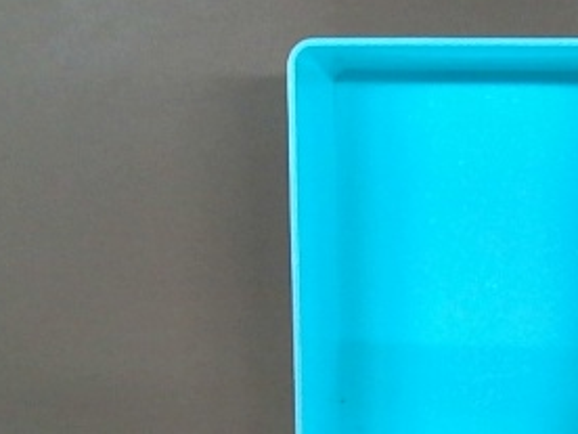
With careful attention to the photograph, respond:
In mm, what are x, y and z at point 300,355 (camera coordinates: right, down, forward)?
(7, 82, 483)

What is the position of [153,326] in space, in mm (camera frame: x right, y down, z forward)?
(-96, 80, 606)

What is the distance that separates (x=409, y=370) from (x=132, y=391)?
206mm

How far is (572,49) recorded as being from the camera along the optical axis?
44.7cm

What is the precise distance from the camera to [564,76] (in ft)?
1.71

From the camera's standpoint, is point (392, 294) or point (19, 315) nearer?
point (392, 294)

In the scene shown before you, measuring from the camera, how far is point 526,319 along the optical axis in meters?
0.55

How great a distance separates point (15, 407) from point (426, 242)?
334 mm

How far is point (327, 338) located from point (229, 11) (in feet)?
0.76

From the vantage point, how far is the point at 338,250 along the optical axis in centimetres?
56.8

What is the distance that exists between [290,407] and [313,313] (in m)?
0.12

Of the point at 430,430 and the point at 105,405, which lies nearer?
the point at 430,430

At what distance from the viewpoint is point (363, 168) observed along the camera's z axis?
55.9 cm

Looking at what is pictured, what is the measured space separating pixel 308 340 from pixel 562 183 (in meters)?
0.20

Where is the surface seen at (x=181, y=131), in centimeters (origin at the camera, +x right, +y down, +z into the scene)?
(-7.3, -5.9, 58.5)

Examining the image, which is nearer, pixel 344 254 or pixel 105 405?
pixel 344 254

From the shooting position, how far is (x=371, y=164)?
557 mm

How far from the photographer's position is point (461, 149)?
21.40 inches

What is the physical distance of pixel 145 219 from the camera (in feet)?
1.96

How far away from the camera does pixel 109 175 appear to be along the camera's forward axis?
1.966ft

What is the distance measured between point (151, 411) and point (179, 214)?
0.491ft
